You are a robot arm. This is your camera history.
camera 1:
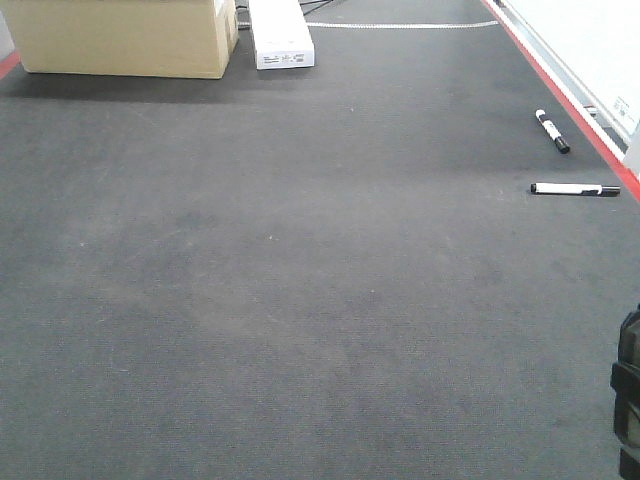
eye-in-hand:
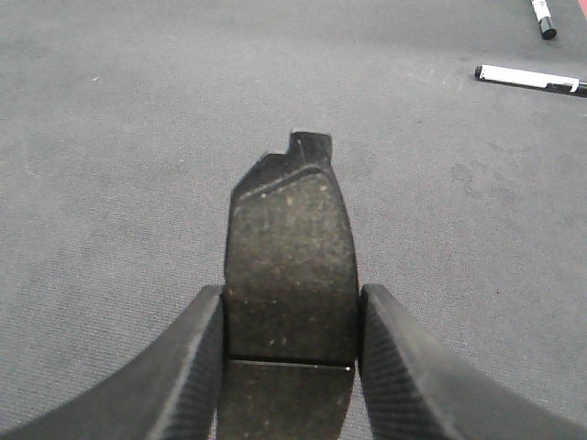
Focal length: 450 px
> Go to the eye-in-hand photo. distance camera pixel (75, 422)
6.3 centimeters
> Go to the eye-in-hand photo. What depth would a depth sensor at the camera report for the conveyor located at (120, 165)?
42.1 centimeters
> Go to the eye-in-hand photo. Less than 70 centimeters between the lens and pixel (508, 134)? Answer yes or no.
yes
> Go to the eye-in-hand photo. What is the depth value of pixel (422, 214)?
38.8 centimeters
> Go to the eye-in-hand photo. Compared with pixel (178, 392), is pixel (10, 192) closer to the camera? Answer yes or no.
no
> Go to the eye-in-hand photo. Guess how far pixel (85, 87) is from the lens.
50.1 centimeters
